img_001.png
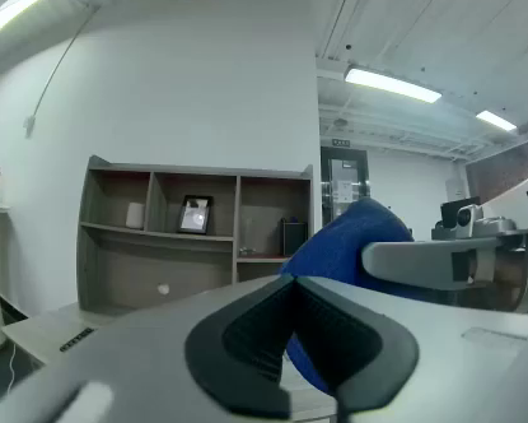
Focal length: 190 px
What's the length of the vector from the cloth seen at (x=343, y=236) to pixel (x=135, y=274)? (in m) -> 0.89 m.
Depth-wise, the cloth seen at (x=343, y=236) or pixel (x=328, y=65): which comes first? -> The cloth seen at (x=343, y=236).
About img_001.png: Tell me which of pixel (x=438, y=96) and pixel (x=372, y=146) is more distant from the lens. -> Pixel (x=372, y=146).
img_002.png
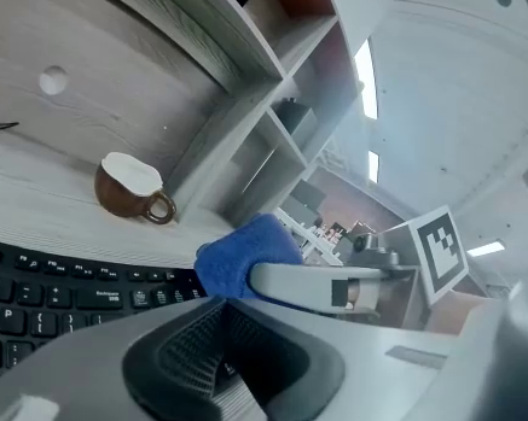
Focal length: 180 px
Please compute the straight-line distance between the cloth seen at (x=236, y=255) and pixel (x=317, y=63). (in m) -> 0.59 m.
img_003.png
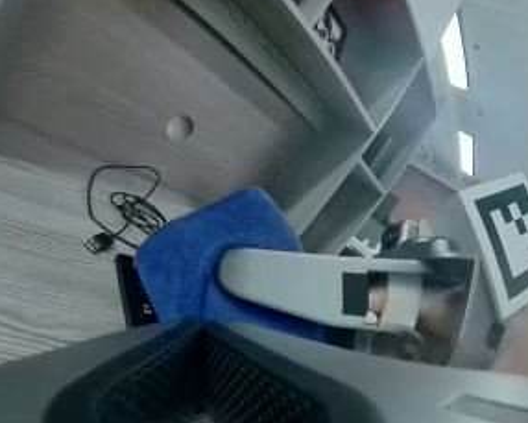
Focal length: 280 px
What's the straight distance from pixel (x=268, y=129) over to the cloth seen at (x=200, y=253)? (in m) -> 0.48 m.
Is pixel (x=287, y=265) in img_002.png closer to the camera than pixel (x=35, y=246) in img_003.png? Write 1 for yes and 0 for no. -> 1
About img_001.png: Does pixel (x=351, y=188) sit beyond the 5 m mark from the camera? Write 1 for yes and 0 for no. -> 0
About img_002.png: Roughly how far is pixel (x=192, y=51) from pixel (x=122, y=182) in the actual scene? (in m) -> 0.28 m.
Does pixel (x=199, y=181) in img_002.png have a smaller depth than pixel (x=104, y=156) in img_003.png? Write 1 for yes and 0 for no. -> 1
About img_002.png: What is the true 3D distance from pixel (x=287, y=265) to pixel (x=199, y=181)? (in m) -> 0.25 m.
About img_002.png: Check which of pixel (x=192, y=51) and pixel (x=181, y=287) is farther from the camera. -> Pixel (x=192, y=51).
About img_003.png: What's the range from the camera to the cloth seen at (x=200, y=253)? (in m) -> 0.15 m.
